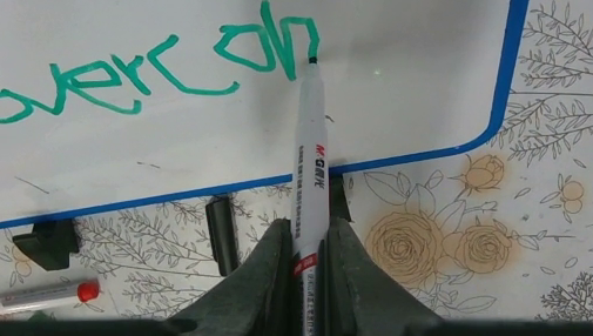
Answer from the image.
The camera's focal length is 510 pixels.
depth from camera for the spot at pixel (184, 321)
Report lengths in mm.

76 millimetres

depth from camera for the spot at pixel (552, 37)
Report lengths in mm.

237 millimetres

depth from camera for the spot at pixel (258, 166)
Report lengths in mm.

232 millimetres

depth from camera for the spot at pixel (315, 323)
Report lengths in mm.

106 millimetres

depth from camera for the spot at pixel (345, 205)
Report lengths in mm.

244 millimetres

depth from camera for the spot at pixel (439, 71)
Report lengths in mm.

183 millimetres

